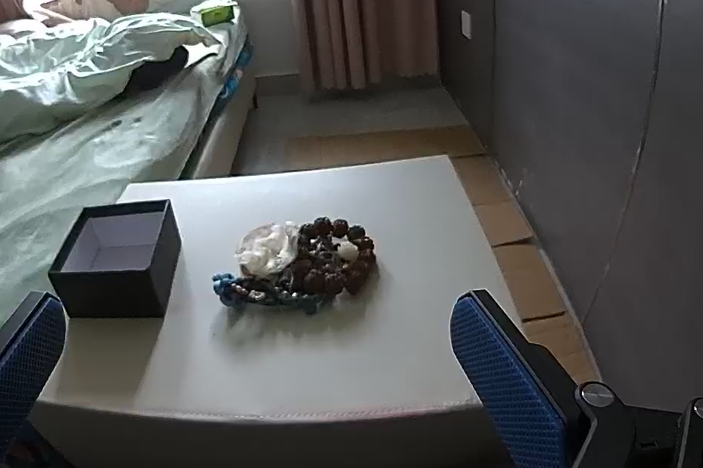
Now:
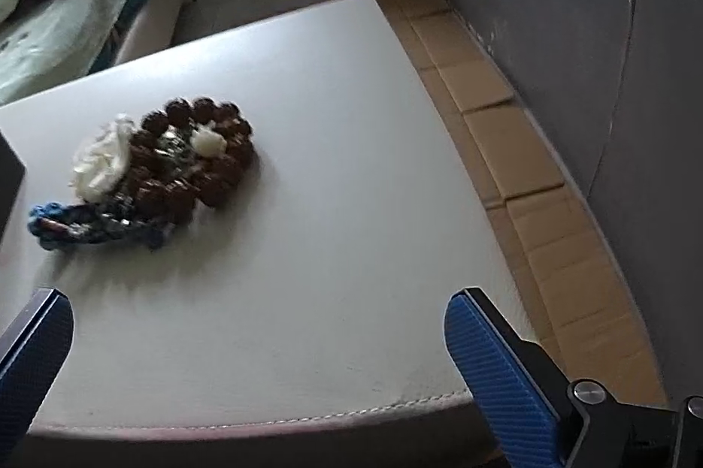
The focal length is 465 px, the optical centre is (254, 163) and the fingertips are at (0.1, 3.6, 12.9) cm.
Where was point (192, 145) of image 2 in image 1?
[337, 251]
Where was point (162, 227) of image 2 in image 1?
[317, 301]
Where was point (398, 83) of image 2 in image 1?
[461, 221]
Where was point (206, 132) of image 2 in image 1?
[347, 243]
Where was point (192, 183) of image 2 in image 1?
[342, 275]
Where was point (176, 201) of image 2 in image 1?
[331, 286]
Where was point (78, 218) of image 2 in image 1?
[252, 287]
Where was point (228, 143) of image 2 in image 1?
[362, 252]
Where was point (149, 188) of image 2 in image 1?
[314, 275]
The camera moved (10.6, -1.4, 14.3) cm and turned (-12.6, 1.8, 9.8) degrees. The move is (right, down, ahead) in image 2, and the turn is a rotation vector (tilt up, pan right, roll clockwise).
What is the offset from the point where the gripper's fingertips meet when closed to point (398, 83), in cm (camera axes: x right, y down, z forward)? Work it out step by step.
Match in image 1: (461, 221)
Lens distortion: too large to triangulate
Estimated depth ≈ 29.1 cm
Right of the camera ≈ 9.4 cm
Down from the camera ≈ -5.3 cm
From the fingertips = (right, down, depth) - fingertips = (9.4, -5.3, 29.1) - (0.1, 3.6, 12.9) = (9.3, -8.9, 16.2) cm
Would closing now pinch that exact spot? no
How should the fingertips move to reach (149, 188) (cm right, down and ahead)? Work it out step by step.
Match in image 1: (314, 275)
Lens distortion: small
With the camera's turn undone = (314, 275) rotated by (12.6, -1.8, -9.8) degrees = (307, 161)
Shift in x = 307 - 149 = 158 px
Pixels from centre = 307 - 254 = 53 px
Depth = (focal length × move right - pixels from centre × move ahead) / shift = (465 × 10.6 - 53 × 14.3) / 158 = (4929 - 757.9) / 158 = 4171.1 / 158 = 26.4 cm
Right of the camera = (x - centre x) × depth / focal length = (149 - 254) × 26.4 / 465 = -6.0 cm
Down from the camera = (y - centre y) × depth / focal length = (188 - 163) × 26.4 / 465 = 1.4 cm
From the fingertips = (right, down, depth) - fingertips = (-6.0, 1.4, 26.4) - (0.1, 3.6, 12.9) = (-6.1, -2.2, 13.5) cm
Would closing now pinch that exact spot? no
